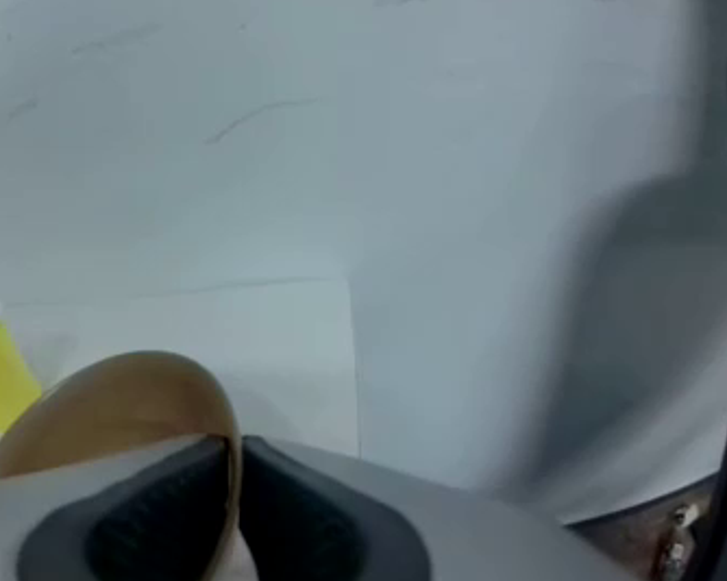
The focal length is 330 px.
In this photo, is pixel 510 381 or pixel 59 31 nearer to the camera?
pixel 59 31

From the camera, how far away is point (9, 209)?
0.185 metres

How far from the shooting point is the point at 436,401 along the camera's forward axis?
0.357 m

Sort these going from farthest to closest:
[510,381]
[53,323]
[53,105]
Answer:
1. [510,381]
2. [53,323]
3. [53,105]

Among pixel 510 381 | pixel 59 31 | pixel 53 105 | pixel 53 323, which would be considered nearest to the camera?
pixel 59 31

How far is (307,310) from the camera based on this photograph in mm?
237

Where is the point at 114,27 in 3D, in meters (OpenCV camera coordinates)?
(-0.146, -0.178, 0.134)

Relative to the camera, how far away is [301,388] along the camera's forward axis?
0.182 m

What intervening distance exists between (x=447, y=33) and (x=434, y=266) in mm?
159

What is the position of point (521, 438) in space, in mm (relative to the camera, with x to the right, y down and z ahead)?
(207, 181, 414)

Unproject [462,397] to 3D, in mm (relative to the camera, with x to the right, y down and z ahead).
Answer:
(107, 110, 356)

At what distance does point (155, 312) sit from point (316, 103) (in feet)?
0.683

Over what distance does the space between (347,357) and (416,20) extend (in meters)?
0.205

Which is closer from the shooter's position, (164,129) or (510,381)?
(164,129)

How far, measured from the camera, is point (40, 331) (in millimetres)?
211

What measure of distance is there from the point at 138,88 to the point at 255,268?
0.163 meters

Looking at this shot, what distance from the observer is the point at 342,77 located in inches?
7.17

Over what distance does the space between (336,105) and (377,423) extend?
1.050ft

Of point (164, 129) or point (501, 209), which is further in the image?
point (501, 209)

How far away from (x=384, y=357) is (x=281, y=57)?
0.257 meters

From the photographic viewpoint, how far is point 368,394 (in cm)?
34.3

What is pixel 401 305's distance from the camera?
0.931 feet

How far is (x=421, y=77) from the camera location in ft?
0.617
